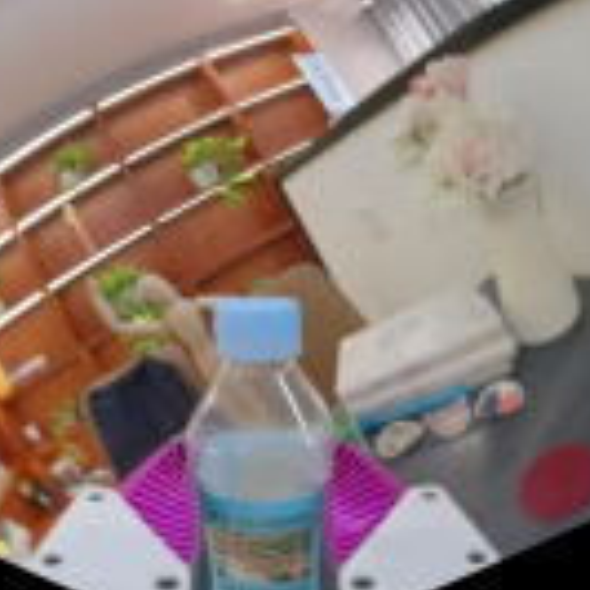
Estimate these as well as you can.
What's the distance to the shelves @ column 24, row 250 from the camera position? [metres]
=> About 1.943 metres
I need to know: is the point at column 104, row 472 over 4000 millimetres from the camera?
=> No
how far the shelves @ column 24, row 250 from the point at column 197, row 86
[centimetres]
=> About 161.1 centimetres
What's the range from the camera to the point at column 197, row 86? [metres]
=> About 2.366 metres
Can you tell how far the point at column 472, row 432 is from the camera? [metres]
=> About 0.386 metres
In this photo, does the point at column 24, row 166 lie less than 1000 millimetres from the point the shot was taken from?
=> No
